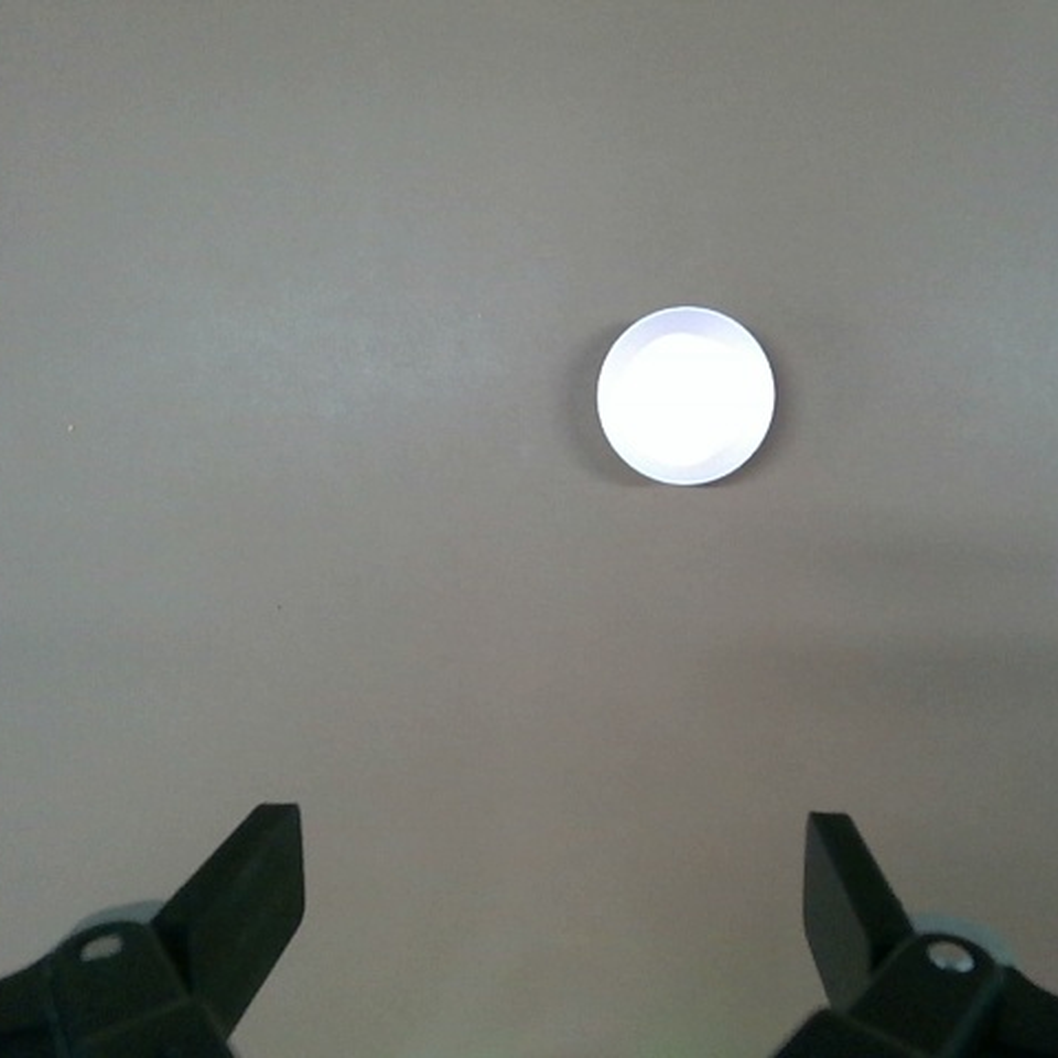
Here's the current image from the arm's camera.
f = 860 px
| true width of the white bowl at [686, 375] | 123 mm |
